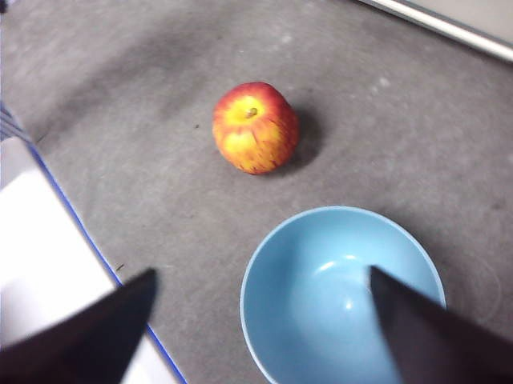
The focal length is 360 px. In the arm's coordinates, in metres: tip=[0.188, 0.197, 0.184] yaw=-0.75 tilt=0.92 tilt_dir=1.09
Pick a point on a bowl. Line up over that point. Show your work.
Bowl: at (309, 316)
Going straight down, the gripper lands at: (337, 338)
Offset right in the image ≈ -0.019 m
Offset up in the image ≈ 0.016 m
Image right, in the arm's axes = (cos(yaw), sin(yaw)) = (cos(-0.75), sin(-0.75)) = (0.732, -0.682)
Image up, in the arm's axes = (-sin(yaw), cos(yaw)) = (0.682, 0.732)
Move = offset right · image right + offset up · image up = -0.019 · (0.732, -0.682) + 0.016 · (0.682, 0.732) = (-0.003, 0.025) m
New position = tip + move = (0.188, 0.197) + (-0.003, 0.025) = (0.185, 0.222) m
Distance to move = √((-0.003)² + 0.025²) = 0.025 m
Lined up to begin with (within 0.02 m)? 0.025 ≥ 0.02, so no
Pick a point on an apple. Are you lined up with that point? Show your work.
Apple: at (255, 131)
Going straight down, the gripper lands at: (337, 338)
Offset right in the image ≈ -0.039 m
Offset up in the image ≈ 0.143 m
Image right, in the arm's axes = (cos(yaw), sin(yaw)) = (cos(-0.75), sin(-0.75)) = (0.732, -0.682)
Image up, in the arm's axes = (-sin(yaw), cos(yaw)) = (0.682, 0.732)
Move = offset right · image right + offset up · image up = -0.039 · (0.732, -0.682) + 0.143 · (0.682, 0.732) = (0.069, 0.131) m
New position = tip + move = (0.188, 0.197) + (0.069, 0.131) = (0.257, 0.328) m
Distance to move = √(0.069² + 0.131²) = 0.148 m
Lined up (within 0.02 m)? 0.148 ≥ 0.02, so no
